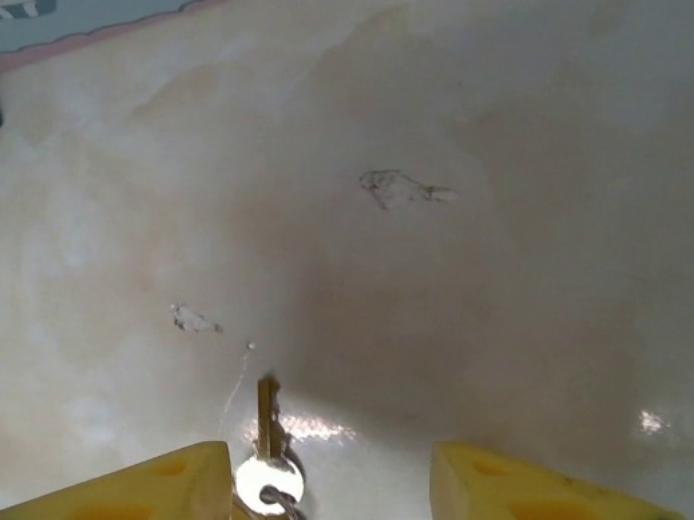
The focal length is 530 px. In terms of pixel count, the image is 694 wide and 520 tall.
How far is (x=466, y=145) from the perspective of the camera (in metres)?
0.091

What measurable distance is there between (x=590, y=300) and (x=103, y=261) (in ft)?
0.325

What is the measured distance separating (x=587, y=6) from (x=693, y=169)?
0.030 meters

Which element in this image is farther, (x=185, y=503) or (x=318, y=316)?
(x=318, y=316)

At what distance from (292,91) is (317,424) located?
6.6 centimetres

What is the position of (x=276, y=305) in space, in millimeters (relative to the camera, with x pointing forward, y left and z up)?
(106, 14, -9)

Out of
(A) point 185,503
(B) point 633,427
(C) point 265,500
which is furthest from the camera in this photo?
(C) point 265,500

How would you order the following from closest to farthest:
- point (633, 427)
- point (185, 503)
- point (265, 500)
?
point (185, 503), point (633, 427), point (265, 500)

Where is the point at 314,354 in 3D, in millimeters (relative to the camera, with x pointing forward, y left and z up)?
(105, 7, -19)

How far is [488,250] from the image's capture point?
0.093 metres

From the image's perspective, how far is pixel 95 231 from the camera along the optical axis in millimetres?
115

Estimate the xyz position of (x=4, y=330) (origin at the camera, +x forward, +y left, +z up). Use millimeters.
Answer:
(128, 86, -18)

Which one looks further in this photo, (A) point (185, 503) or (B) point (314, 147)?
(B) point (314, 147)

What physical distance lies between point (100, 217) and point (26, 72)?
35 mm

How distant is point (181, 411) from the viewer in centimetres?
11.7

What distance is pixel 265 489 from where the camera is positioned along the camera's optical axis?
0.114 m

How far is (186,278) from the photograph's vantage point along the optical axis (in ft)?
0.362

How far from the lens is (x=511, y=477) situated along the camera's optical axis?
0.075m

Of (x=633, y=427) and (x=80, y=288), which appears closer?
(x=633, y=427)

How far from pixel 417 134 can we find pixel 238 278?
45 mm

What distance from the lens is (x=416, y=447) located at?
103 mm

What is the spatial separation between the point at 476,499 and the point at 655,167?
0.057 metres

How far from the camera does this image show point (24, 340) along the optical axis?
0.414 ft
